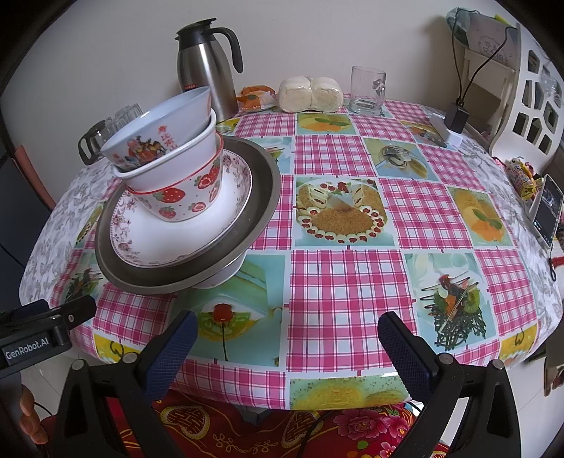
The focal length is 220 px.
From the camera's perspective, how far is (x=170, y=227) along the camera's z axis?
217 millimetres

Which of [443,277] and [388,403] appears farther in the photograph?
[443,277]

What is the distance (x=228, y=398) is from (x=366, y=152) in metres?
0.392

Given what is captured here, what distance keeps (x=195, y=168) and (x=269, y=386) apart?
0.196 m

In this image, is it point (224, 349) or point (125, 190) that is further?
point (125, 190)

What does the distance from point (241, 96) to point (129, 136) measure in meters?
0.460

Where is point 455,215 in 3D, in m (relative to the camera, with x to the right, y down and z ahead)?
(0.247, -0.048, 0.241)

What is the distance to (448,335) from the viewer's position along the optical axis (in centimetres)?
15.9

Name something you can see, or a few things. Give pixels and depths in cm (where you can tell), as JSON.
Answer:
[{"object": "plain cream wall", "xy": [317, 38]}, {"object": "tilted metal plate", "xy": [261, 211], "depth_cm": 19.6}, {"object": "floral plate", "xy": [183, 242], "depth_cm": 20.6}, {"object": "checked tablecloth", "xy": [352, 282], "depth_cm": 20.6}]

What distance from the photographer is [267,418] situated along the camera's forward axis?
25.2 centimetres

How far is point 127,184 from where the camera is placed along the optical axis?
0.486 feet

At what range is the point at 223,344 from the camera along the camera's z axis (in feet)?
0.575

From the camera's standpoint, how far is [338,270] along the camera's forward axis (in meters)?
0.215

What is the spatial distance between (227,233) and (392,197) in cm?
21.9

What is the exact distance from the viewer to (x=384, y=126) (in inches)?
14.75

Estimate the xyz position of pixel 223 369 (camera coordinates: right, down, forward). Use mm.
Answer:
(-55, 106, 163)

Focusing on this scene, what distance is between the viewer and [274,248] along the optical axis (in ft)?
0.766

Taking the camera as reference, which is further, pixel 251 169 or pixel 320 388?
pixel 251 169
